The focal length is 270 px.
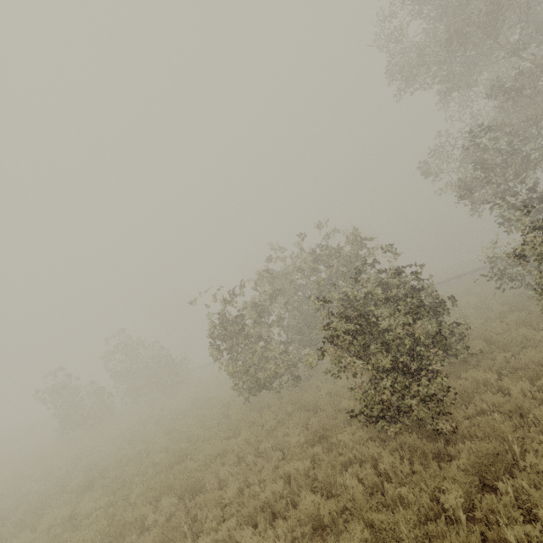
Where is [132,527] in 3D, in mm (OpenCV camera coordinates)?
(-3668, 6765, 7180)

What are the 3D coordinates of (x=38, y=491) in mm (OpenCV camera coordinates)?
(-10140, 9586, 11820)

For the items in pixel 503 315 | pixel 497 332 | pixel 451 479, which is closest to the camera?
pixel 451 479

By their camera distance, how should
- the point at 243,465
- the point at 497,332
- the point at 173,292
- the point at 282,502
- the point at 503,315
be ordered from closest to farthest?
1. the point at 282,502
2. the point at 243,465
3. the point at 497,332
4. the point at 503,315
5. the point at 173,292

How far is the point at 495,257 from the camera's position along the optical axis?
39.9ft

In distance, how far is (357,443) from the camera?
7184 mm

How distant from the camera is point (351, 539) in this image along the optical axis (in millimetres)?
4145

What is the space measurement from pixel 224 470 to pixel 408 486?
5.02m

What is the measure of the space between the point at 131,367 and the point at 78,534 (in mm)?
19464

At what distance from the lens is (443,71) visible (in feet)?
37.9

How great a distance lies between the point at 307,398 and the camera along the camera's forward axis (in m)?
11.1

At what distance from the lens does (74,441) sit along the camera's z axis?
765 inches

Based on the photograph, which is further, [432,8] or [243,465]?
[432,8]

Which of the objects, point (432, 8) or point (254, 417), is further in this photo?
point (432, 8)

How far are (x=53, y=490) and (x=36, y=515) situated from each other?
1.85m

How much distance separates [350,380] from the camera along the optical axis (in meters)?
11.5

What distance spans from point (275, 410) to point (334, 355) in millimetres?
7157

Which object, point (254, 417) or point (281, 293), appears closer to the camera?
point (254, 417)

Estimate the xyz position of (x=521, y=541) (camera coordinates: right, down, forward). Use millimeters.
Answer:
(3439, 3719, 3736)

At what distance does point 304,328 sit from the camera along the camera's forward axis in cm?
1542

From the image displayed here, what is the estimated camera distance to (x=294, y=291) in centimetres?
1504

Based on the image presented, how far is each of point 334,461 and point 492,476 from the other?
2956 mm
